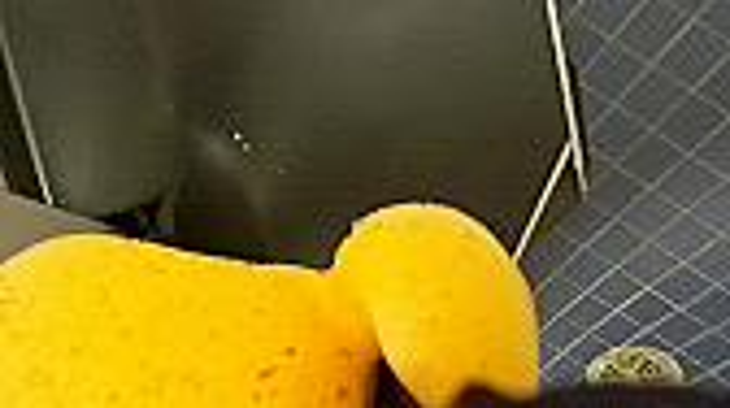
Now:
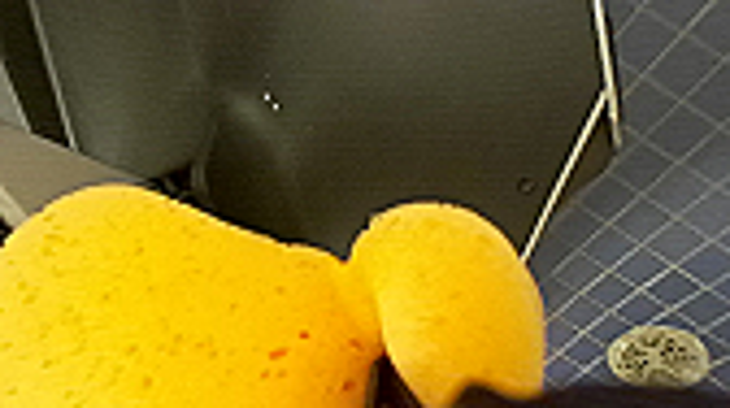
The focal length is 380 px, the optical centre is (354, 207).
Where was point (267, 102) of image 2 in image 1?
[236, 141]
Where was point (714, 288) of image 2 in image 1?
[688, 310]
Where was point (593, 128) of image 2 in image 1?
[557, 174]
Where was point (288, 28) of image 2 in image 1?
[257, 68]
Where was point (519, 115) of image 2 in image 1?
[485, 160]
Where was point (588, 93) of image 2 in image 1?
[552, 141]
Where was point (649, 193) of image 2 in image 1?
[624, 218]
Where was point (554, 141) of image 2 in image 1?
[520, 186]
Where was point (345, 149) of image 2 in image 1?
[315, 189]
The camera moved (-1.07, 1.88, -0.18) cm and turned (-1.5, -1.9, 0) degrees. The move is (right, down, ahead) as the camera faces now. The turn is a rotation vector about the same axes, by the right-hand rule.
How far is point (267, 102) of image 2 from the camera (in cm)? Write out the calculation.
In image 1: (236, 141)
Lens distortion: small
With the camera's turn undone = (236, 141) rotated by (1.5, 1.9, 0) degrees = (249, 131)
Shift in y = 131 - 102 = 29 px
Pixels from centre = 131 - 207 = -76 px
Depth = (focal length × move down - pixels from centre × move ahead) / shift = (380 × 1.88 - (-76) × (-0.18)) / 29 = (714.4 - 13.68) / 29 = 700.72 / 29 = 24.2 cm
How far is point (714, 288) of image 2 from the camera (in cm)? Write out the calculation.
In image 1: (688, 310)
Lens distortion: small
With the camera's turn undone = (688, 310) rotated by (1.5, 1.9, 0) degrees = (709, 302)
Shift in y = 302 - 288 = 14 px
Pixels from centre = 302 - 207 = 95 px
Depth = (focal length × move down - pixels from centre × move ahead) / shift = (380 × 1.88 - 95 × (-0.18)) / 14 = (714.4 - (-17.1)) / 14 = 731.5 / 14 = 52.2 cm
